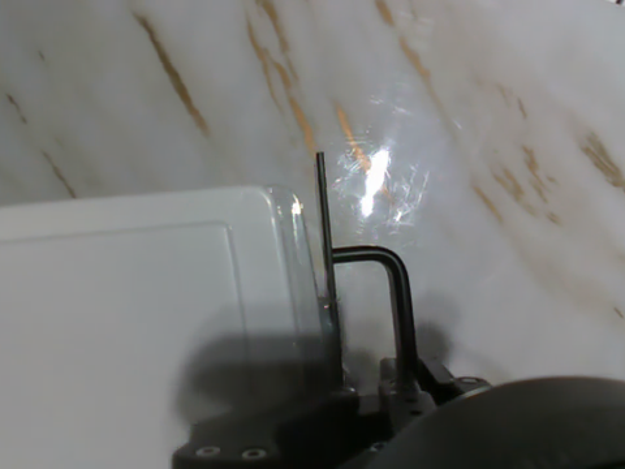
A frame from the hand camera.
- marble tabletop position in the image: (382,176)
